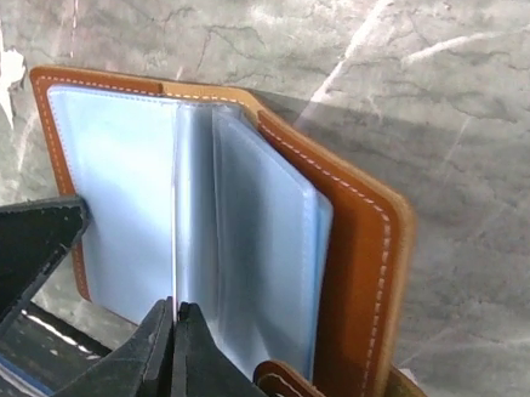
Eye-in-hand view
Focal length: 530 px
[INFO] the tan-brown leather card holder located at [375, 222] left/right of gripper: right
